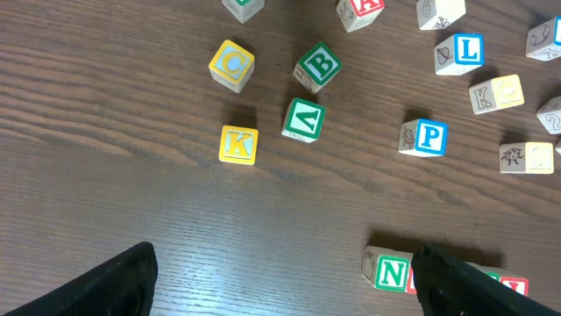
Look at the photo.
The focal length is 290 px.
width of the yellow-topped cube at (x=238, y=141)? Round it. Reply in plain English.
3cm wide.
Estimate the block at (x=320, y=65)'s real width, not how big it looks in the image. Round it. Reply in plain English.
About 4cm across.
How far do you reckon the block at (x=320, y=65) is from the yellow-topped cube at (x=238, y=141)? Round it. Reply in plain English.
They're about 10cm apart.
